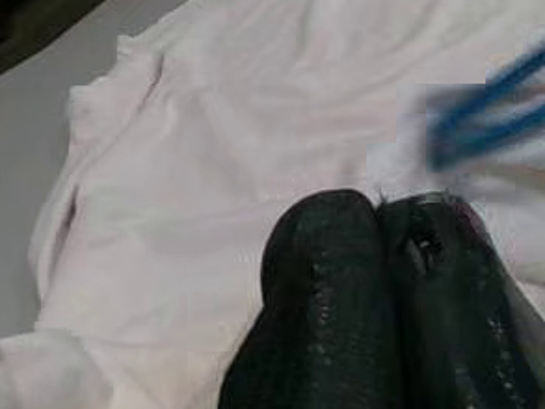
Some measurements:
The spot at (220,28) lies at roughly 53 cm from the camera.
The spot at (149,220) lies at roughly 35 cm from the camera.
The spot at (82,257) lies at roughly 35 cm from the camera.
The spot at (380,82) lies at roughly 36 cm from the camera.
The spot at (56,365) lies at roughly 24 cm from the camera.
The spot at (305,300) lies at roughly 7 cm from the camera.
